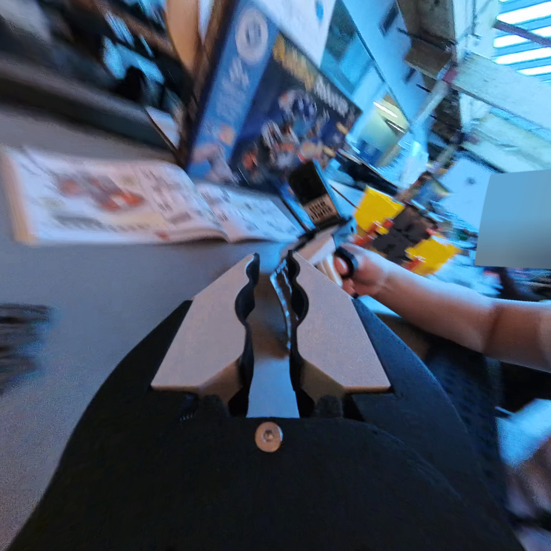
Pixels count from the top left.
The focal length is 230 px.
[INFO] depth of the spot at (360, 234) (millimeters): 668
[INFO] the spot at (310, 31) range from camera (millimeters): 456
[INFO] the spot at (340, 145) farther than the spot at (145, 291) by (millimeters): 320
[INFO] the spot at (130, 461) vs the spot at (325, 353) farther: spot at (325, 353)
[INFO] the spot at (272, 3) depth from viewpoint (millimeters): 380
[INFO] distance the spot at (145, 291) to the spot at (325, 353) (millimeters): 175
